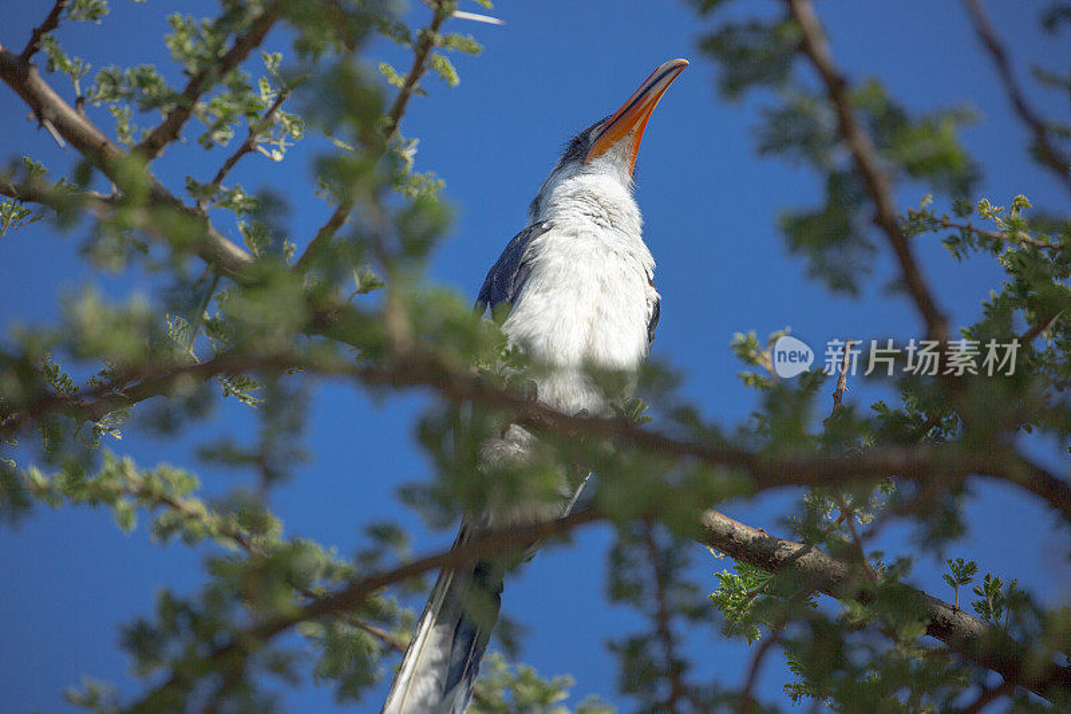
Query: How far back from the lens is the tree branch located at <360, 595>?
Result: I'd say 65.6 centimetres.
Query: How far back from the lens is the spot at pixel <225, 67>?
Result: I'd say 74.7 centimetres.
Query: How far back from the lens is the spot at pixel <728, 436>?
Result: I'd say 65.4 centimetres.
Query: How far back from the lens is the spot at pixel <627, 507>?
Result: I'd say 60.9 centimetres.
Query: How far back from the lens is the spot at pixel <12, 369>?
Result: I'd say 65.8 centimetres.
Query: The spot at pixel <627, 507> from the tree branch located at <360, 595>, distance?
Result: Somewhere around 16.8 centimetres.
